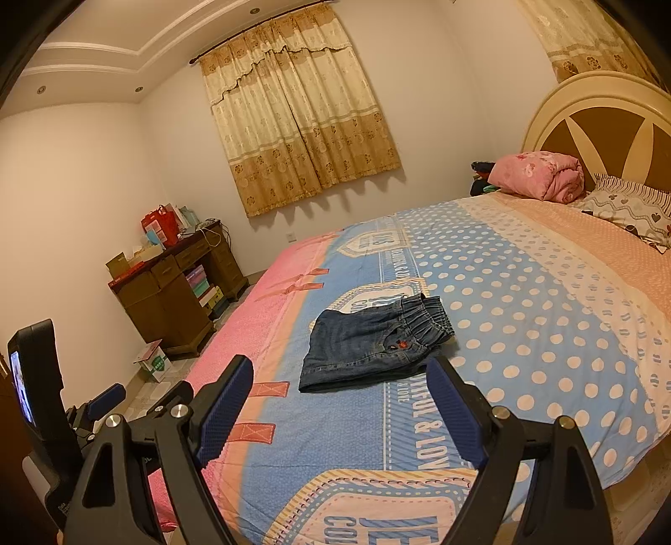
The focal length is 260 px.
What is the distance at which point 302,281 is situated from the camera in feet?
3.334

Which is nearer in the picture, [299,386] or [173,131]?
[299,386]

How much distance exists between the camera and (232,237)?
2.570m

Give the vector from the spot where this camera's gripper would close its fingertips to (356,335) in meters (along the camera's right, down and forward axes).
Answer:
(0.040, 0.077, 0.477)

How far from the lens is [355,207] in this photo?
7.720 feet

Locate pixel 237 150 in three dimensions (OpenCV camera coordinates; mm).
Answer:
(-977, -1319, 2085)

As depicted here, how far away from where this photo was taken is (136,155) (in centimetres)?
187.1

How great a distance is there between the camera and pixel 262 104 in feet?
6.125

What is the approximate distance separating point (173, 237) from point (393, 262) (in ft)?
7.090

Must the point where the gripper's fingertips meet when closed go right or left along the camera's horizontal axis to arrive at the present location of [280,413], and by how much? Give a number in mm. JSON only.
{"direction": "left", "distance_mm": 122}

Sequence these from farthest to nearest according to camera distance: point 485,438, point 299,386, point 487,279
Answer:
point 487,279 > point 299,386 > point 485,438

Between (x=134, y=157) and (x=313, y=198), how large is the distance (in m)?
2.093

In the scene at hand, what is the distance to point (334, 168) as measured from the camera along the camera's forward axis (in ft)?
6.947

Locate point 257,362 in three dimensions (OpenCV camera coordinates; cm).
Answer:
(-21.4, 19.6, 63.9)

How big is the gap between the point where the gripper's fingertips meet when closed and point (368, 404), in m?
0.366

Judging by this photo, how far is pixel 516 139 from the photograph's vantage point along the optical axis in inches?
57.56

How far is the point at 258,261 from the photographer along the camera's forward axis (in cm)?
269.3

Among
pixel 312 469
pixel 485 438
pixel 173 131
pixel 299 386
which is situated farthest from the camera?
pixel 173 131

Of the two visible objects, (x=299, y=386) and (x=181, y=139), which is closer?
(x=299, y=386)

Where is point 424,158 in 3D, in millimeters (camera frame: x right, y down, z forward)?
(786, -1188, 2055)

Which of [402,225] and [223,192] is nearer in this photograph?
[402,225]

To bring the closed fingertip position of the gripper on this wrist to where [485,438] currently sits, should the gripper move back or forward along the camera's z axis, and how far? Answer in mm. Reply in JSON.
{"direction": "back", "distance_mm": 62}

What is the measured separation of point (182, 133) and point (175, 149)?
7.92 inches

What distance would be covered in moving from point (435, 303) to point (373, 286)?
0.294m

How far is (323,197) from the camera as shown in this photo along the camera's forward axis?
2.329 m

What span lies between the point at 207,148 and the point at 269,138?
724mm

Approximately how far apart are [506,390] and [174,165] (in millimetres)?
3202
